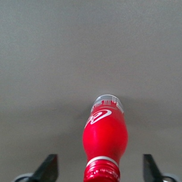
Measured in the wrist cam image, the bottle at (105, 135)'s vertical distance from the end effector's aim line is 21 mm up.
The horizontal offset in the image from the tool tip to the bottle at (105, 135) is 6 mm right.
The camera's distance to the bottle at (105, 135) comes out to 155 mm.
